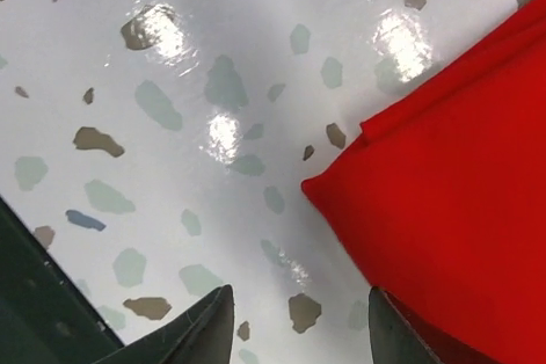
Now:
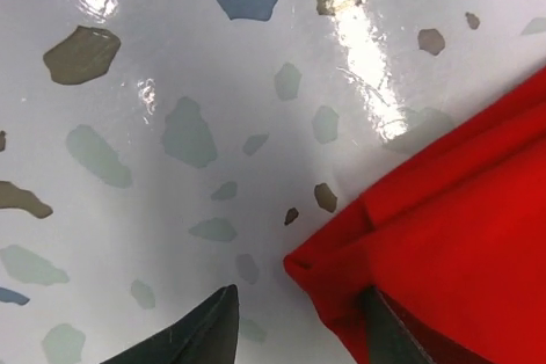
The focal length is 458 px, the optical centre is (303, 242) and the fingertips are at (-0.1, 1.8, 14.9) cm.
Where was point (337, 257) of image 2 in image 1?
[346, 184]
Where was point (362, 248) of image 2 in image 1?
[365, 176]
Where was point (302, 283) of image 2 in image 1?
[318, 211]
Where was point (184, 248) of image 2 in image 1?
[224, 181]
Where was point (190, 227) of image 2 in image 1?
[228, 163]
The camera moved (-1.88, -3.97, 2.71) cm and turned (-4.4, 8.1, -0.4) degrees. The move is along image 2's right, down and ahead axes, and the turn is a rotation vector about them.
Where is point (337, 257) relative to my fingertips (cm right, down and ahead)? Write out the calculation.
In image 1: (346, 184)
Lens distortion: small
Corrected for the turn = (346, 184) rotated by (4.4, -8.1, 0.4) degrees = (282, 148)
Shift in y = 148 - 257 = -109 px
Pixels from centre = 148 - 242 = -94 px
Depth = (focal length * move down - pixels from centre * move ahead) / shift = (458 * (-3.97) - (-94) * 2.71) / (-109) = (-1818.26 - (-254.74)) / (-109) = -1563.52 / (-109) = 14.3 cm
Right of the camera = (x - centre x) * depth / focal length = (337 - 303) * 14.3 / 458 = 1.1 cm
Down from the camera = (y - centre y) * depth / focal length = (257 - 242) * 14.3 / 458 = 0.5 cm
From the fingertips = (right, down, depth) - fingertips = (1.1, 0.5, 14.3) - (-0.1, 1.8, 14.9) = (1.2, -1.3, -0.6) cm
Between the fingers? maybe
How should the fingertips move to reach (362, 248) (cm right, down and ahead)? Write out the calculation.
In image 1: (365, 176)
Lens distortion: small
Corrected for the turn = (365, 176) rotated by (4.4, -8.1, 0.4) degrees = (301, 141)
Shift in y = 141 - 248 = -107 px
Pixels from centre = 141 - 242 = -101 px
Depth = (focal length * move down - pixels from centre * move ahead) / shift = (458 * (-3.97) - (-101) * 2.71) / (-107) = (-1818.26 - (-273.71)) / (-107) = -1544.55 / (-107) = 14.4 cm
Right of the camera = (x - centre x) * depth / focal length = (362 - 303) * 14.4 / 458 = 1.9 cm
Down from the camera = (y - centre y) * depth / focal length = (248 - 242) * 14.4 / 458 = 0.2 cm
From the fingertips = (right, down, depth) - fingertips = (1.9, 0.2, 14.4) - (-0.1, 1.8, 14.9) = (2.0, -1.6, -0.5) cm
Between the fingers? maybe
